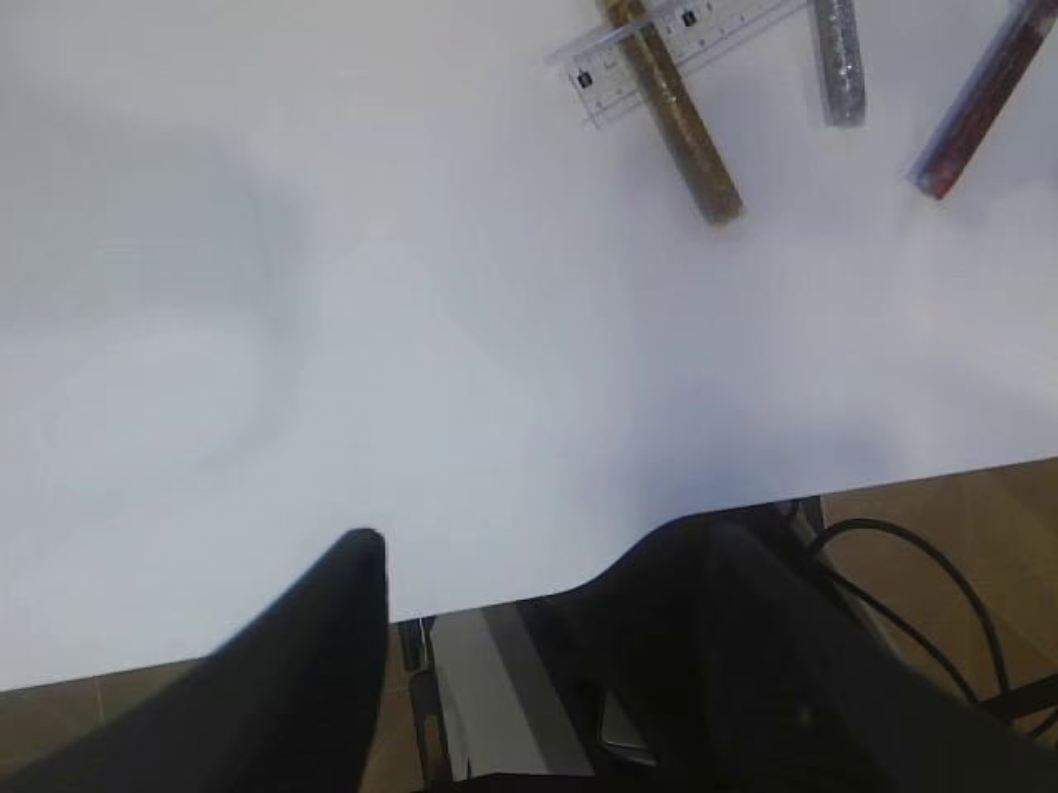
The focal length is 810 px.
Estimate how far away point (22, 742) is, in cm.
96.1
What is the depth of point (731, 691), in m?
0.104
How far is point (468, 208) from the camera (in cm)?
32.8
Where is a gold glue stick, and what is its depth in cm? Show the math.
Location: (676, 123)
Endpoints: (653, 117), (690, 99)
Apparent size = √((690 - 653)² + (117 - 99)²) = 41 px
True size ≈ 1.6 cm
Distance = focal length · true size / apparent size = 810 · 1.6 / 41 = 31.6 cm
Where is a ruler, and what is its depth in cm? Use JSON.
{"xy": [660, 42], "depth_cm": 32.9}
